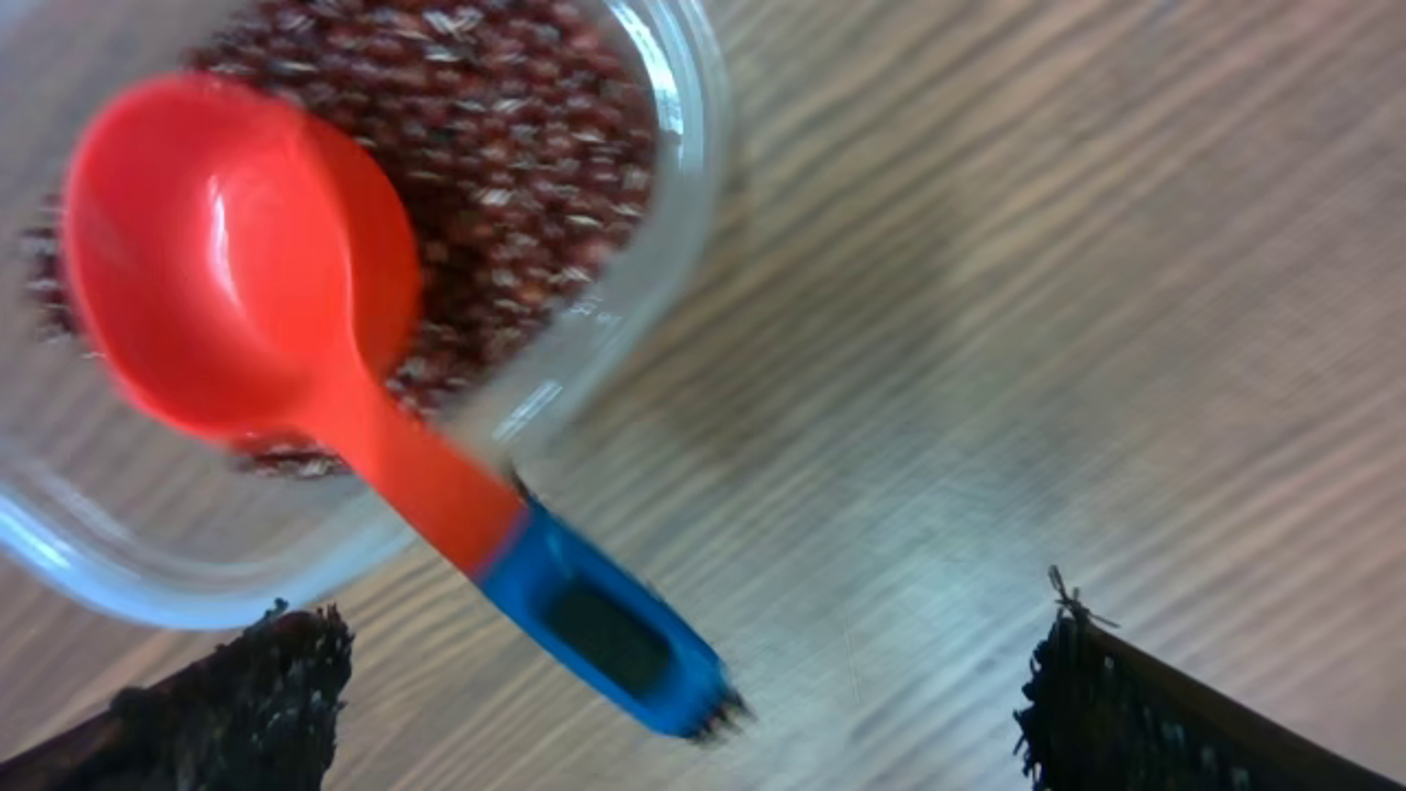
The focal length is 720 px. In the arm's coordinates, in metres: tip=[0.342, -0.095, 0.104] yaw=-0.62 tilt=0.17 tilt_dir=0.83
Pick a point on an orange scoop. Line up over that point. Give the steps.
Orange scoop: pixel (242, 273)
Going straight down, the gripper lands at: (691, 415)
Offset right in the picture ≈ -0.089 m
Offset up in the picture ≈ 0.044 m
Picture right, in the arm's axes = (cos(yaw), sin(yaw)) = (cos(-0.62), sin(-0.62)) = (0.814, -0.581)
Picture up, in the arm's axes = (-sin(yaw), cos(yaw)) = (0.581, 0.814)
Move = offset right × picture right + offset up × picture up = -0.089 × (0.814, -0.581) + 0.044 × (0.581, 0.814) = (-0.047, 0.088) m
Target = tip + move = (0.342, -0.095) + (-0.047, 0.088) = (0.295, -0.007) m
Distance to move = √((-0.047)² + 0.088²) = 0.100 m
Lined up to begin with (within 0.02 m)? 0.100 ≥ 0.02, so no
